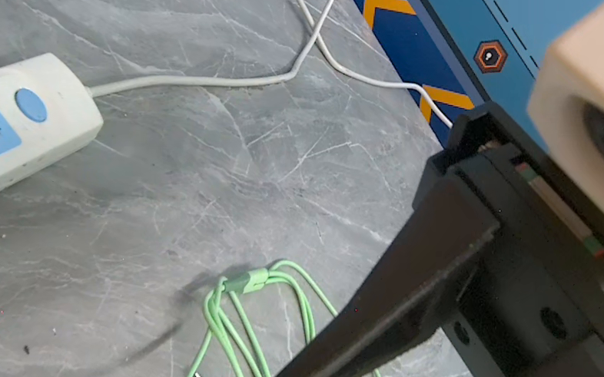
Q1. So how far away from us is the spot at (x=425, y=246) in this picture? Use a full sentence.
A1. The camera sees the spot at (x=425, y=246) at a depth of 14.1cm.

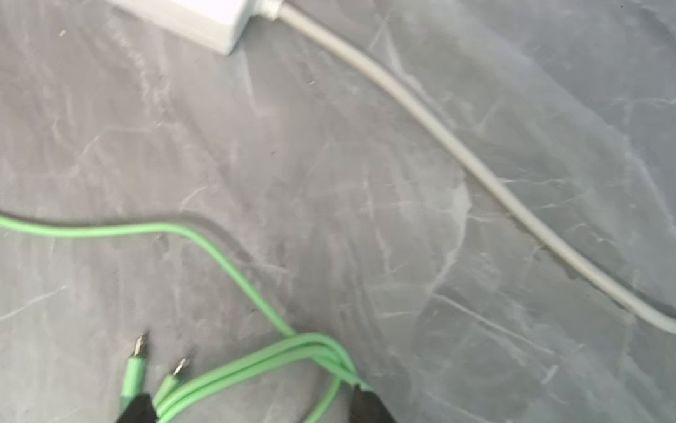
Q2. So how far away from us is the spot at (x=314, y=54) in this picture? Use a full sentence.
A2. The camera sees the spot at (x=314, y=54) at a depth of 20.4cm.

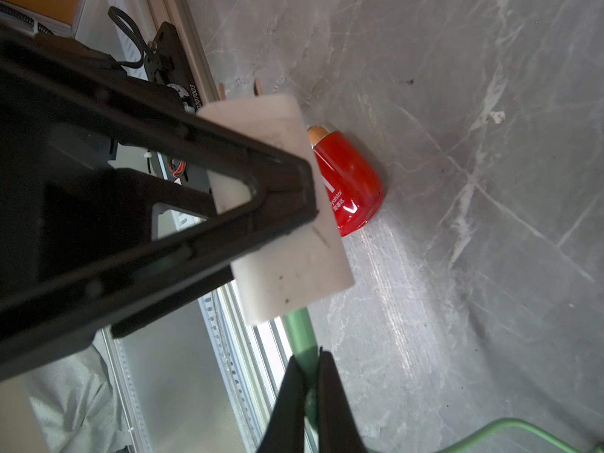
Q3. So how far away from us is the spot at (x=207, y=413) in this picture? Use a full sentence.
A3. The camera sees the spot at (x=207, y=413) at a depth of 37.4cm.

